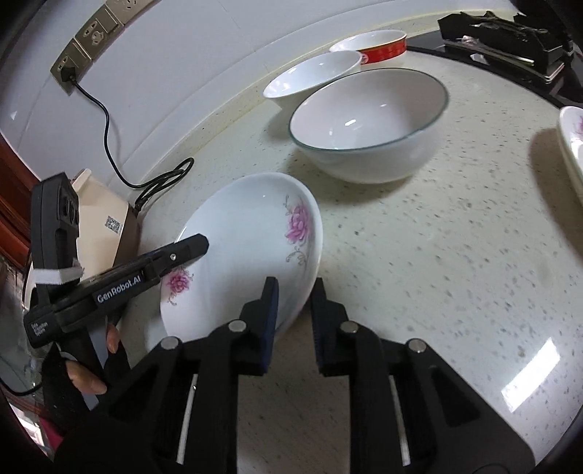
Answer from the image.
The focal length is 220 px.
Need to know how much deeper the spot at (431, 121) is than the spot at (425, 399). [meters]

0.045 m

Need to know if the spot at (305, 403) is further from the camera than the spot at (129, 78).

no

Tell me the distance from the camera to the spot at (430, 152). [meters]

0.104 m

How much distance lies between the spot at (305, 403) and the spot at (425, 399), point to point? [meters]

0.078 m

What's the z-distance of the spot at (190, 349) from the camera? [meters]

0.067 m

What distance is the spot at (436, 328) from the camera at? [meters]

0.086 m

